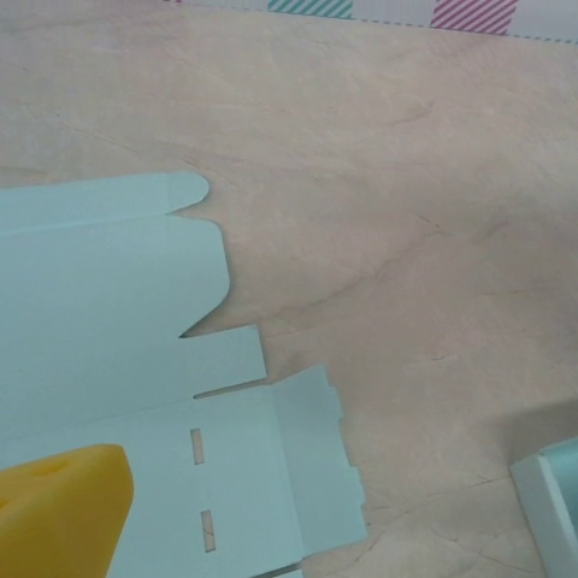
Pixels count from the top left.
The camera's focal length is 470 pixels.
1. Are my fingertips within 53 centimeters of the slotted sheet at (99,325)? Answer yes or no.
yes
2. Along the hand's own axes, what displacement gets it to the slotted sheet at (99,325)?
left: 16.2 centimeters, then down: 7.7 centimeters, then forward: 18.9 centimeters
